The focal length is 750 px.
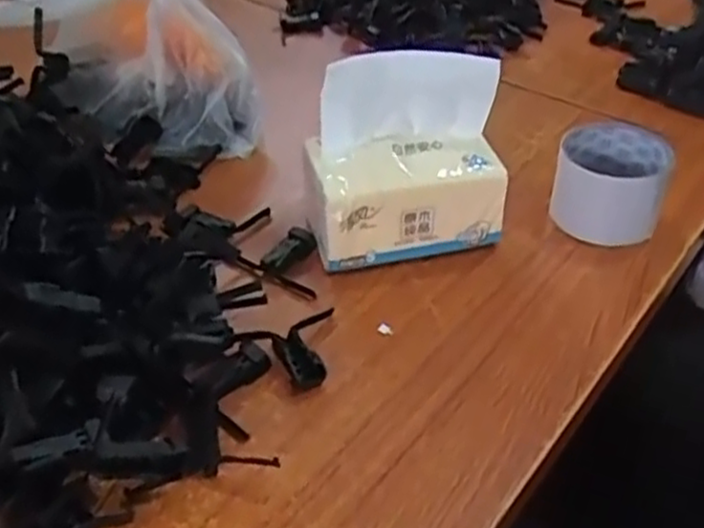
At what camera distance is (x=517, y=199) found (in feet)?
1.969

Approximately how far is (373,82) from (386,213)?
93mm

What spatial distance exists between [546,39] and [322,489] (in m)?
0.646

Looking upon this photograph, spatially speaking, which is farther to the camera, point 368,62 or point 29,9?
point 29,9

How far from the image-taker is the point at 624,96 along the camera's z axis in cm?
73.9

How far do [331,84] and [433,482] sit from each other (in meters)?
0.284

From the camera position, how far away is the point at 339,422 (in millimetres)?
440

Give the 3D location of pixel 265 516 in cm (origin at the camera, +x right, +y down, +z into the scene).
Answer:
(-4.5, 13.2, 39.7)

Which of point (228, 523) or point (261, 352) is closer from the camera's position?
point (228, 523)

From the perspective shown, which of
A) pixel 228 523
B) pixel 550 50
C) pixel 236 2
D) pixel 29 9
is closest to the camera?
pixel 228 523

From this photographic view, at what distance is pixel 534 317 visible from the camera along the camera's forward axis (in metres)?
0.497

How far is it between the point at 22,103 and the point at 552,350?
1.567 feet

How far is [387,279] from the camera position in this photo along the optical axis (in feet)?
1.780

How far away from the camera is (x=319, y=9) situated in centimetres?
88.2

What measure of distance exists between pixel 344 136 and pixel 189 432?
0.757ft

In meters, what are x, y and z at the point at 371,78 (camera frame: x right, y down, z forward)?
(0.014, -0.129, 0.525)

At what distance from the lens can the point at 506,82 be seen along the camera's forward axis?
0.770m

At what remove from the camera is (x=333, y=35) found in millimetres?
857

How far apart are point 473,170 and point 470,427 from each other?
0.604 ft

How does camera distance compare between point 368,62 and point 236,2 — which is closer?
point 368,62

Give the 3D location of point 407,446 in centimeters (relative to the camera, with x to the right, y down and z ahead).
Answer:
(3.2, 10.5, 43.1)

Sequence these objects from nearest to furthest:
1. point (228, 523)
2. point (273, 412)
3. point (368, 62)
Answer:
point (228, 523)
point (273, 412)
point (368, 62)

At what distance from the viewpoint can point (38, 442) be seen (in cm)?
38.4
